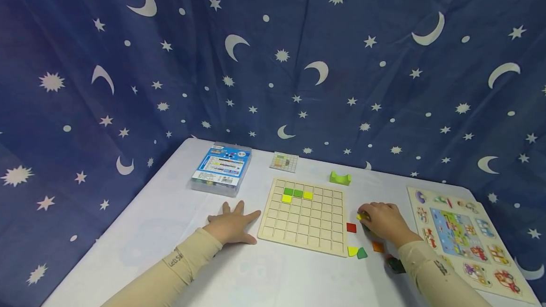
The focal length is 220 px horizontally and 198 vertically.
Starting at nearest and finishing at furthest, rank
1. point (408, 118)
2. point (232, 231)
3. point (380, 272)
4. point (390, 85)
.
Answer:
point (232, 231)
point (380, 272)
point (390, 85)
point (408, 118)

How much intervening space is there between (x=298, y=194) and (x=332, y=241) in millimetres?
168

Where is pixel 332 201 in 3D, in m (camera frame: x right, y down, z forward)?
(0.175, 0.157, 0.658)

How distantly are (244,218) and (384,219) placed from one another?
12.65 inches

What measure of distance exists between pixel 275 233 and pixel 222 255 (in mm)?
137

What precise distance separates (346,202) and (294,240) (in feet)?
0.685

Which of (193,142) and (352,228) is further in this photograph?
(193,142)

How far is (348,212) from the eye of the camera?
2.074 ft

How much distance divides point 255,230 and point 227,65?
0.475 m

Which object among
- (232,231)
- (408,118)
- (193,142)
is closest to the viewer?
(232,231)

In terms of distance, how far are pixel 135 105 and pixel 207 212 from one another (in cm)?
36.8

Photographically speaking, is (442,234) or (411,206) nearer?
(442,234)

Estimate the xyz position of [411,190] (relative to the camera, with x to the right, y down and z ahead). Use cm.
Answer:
(44.9, 13.4, 72.7)

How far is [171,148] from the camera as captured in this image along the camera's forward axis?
76.6cm

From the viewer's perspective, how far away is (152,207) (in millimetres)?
591

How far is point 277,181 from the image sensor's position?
2.287 feet

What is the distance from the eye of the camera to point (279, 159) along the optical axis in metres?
0.784

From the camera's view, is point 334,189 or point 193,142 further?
point 193,142

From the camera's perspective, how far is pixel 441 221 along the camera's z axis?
2.117ft

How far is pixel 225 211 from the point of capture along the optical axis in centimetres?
56.5

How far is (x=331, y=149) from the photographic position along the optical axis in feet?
2.512

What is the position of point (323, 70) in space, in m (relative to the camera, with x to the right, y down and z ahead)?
(0.125, -0.229, 0.557)

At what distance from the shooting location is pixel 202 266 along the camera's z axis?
39.5cm
